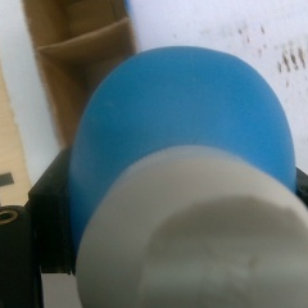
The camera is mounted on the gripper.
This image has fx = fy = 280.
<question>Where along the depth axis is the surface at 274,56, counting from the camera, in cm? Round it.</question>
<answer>Maybe 42 centimetres.</answer>
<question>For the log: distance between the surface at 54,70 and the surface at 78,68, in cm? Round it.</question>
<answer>Around 10 centimetres.</answer>
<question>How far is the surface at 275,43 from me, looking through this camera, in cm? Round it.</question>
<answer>Roughly 41 centimetres.</answer>
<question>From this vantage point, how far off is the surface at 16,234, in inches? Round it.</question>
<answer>The surface at 16,234 sits about 3 inches away.</answer>
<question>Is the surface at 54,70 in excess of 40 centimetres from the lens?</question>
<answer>No.</answer>
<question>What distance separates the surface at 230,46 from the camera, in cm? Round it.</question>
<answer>Roughly 42 centimetres.</answer>
